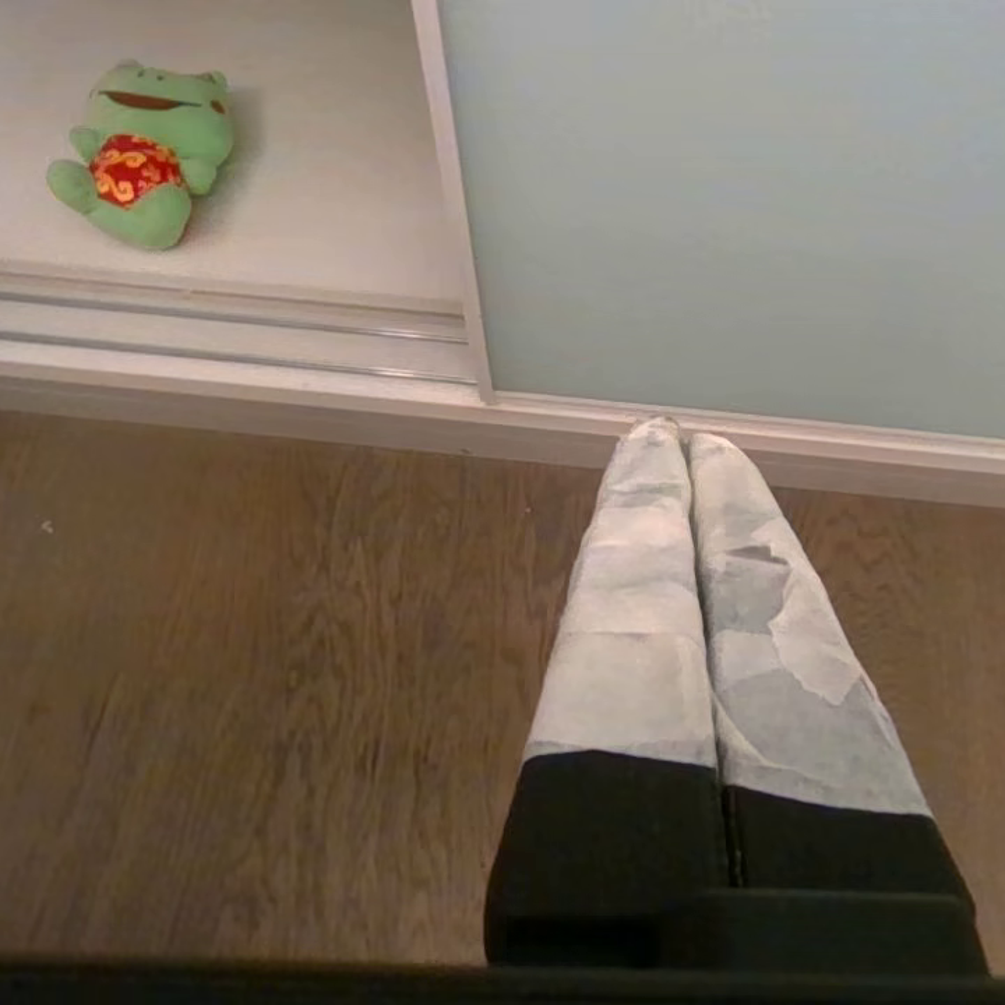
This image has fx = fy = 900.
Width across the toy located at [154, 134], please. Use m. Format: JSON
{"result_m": 0.118}
